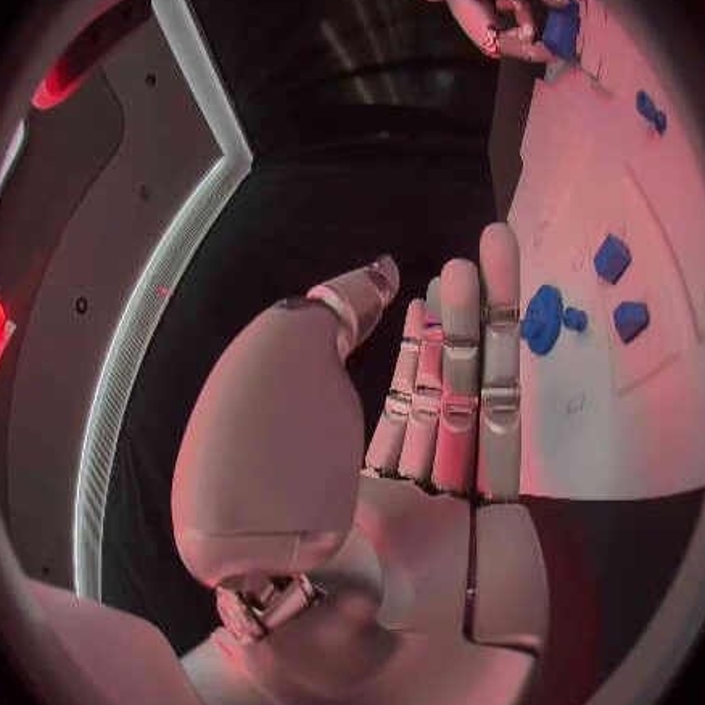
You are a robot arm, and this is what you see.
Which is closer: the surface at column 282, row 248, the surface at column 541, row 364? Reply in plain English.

The surface at column 282, row 248 and the surface at column 541, row 364 differ in depth, and the closer of them is the surface at column 541, row 364.

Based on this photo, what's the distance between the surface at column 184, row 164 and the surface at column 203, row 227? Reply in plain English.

Straight-line distance, the surface at column 184, row 164 to the surface at column 203, row 227: 435 millimeters.

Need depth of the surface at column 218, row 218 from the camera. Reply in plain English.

Along the camera's viewing axis, the surface at column 218, row 218 is 1277 millimeters out.

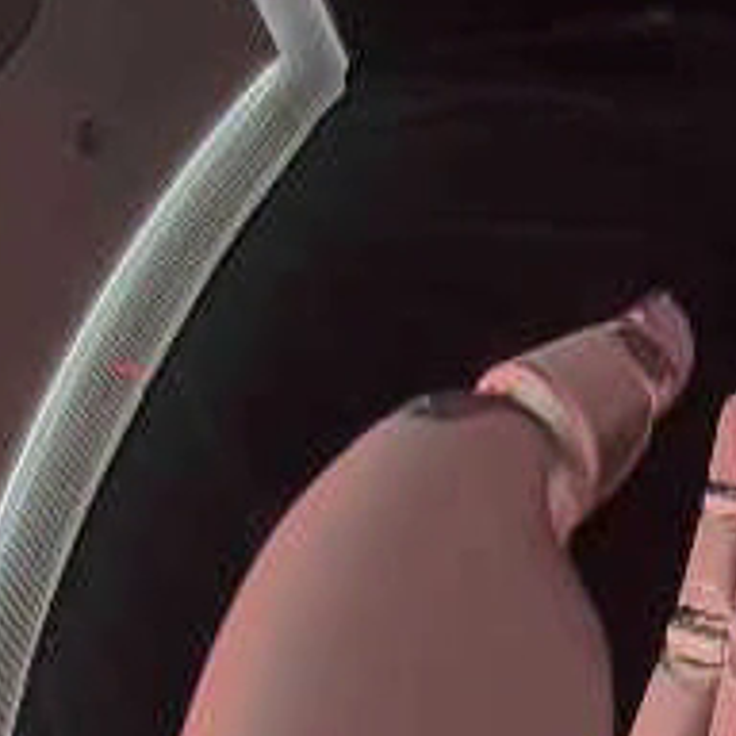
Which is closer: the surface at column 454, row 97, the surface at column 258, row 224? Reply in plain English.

The surface at column 454, row 97 and the surface at column 258, row 224 differ in depth, and the closer of them is the surface at column 454, row 97.

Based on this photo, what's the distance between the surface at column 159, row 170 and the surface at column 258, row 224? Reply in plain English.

Straight-line distance, the surface at column 159, row 170 to the surface at column 258, row 224: 344 millimeters.

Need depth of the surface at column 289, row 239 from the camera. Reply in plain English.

Along the camera's viewing axis, the surface at column 289, row 239 is 1488 millimeters out.

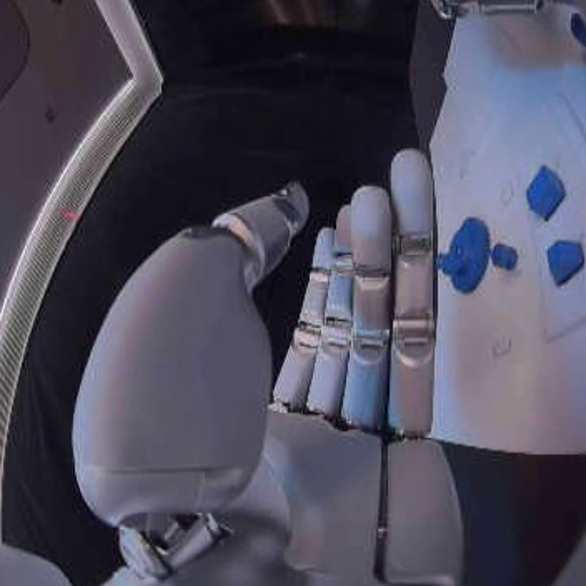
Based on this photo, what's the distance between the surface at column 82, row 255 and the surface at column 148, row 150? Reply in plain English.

Straight-line distance, the surface at column 82, row 255 to the surface at column 148, row 150: 636 millimeters.

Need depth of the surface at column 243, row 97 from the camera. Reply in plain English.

Along the camera's viewing axis, the surface at column 243, row 97 is 987 millimeters out.

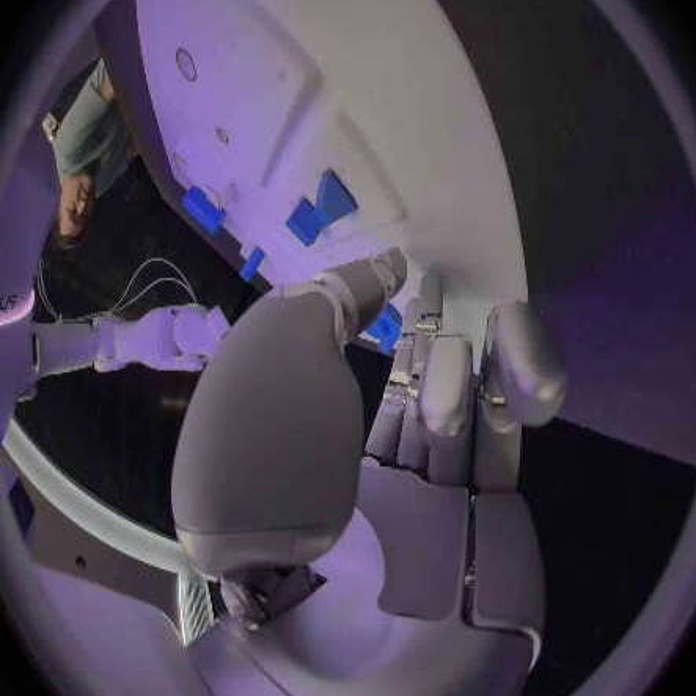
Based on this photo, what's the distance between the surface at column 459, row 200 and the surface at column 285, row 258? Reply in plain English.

Straight-line distance, the surface at column 459, row 200 to the surface at column 285, row 258: 218 millimeters.

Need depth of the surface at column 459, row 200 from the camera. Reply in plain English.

Along the camera's viewing axis, the surface at column 459, row 200 is 78 millimeters out.

